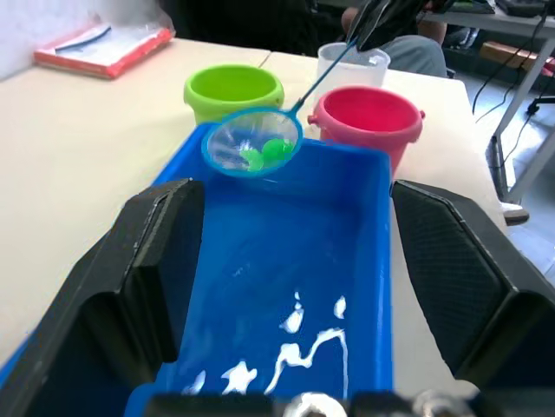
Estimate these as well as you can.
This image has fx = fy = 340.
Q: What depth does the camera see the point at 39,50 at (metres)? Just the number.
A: 0.641
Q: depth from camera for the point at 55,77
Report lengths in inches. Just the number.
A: 24.1
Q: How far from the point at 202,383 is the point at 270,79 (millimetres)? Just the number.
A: 317
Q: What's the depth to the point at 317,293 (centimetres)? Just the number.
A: 27.4
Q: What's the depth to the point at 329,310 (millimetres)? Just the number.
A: 262
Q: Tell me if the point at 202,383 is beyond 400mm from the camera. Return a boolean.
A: False
